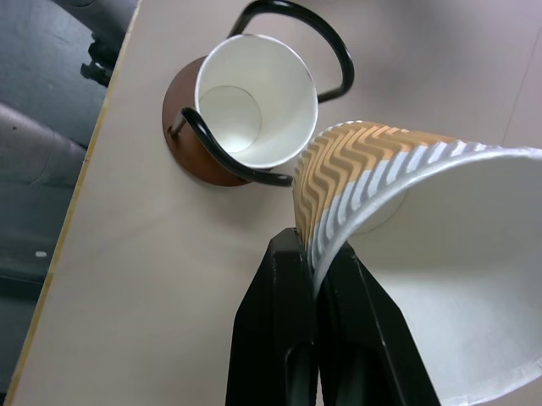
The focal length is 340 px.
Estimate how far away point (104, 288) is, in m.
0.27
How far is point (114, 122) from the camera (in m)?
0.26
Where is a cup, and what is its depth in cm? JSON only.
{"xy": [252, 116], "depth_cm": 29.5}
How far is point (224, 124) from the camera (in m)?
0.29
